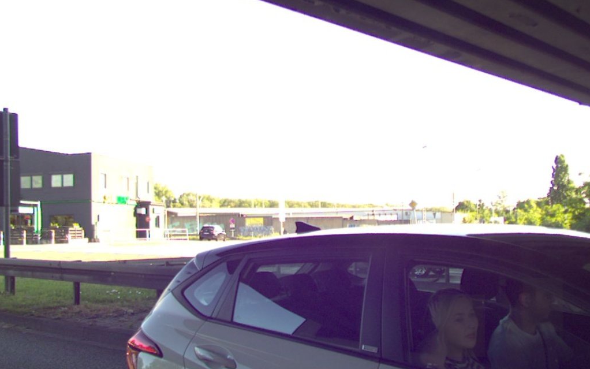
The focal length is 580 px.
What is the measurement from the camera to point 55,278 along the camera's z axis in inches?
340

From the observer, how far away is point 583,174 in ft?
173

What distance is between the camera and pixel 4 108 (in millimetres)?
11076

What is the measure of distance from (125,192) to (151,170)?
554 cm

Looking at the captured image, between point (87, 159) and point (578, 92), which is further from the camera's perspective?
point (87, 159)

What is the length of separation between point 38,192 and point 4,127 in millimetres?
41180

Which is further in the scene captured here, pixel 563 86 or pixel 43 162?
pixel 43 162

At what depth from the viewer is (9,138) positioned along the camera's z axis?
11147 mm

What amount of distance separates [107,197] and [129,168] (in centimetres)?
496

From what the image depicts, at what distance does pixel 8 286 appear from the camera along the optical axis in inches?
429

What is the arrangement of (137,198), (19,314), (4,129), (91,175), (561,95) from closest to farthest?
(19,314), (4,129), (561,95), (91,175), (137,198)

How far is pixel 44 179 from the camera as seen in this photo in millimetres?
48479

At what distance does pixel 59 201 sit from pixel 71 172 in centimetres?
257

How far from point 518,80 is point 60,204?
41.9 m

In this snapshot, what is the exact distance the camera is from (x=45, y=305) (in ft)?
29.0

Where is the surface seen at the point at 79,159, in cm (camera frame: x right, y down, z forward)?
(-1802, -196, 4762)

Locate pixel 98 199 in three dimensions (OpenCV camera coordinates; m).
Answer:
(-16.67, 1.26, 48.14)

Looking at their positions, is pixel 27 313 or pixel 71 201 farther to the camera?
pixel 71 201

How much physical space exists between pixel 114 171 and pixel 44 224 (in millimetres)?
7328

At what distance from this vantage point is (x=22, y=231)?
149ft

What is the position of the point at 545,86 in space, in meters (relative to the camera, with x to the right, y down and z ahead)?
(6.61, -2.50, 15.65)

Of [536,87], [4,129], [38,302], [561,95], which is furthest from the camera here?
[561,95]

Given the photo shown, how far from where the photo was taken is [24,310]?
8.48m
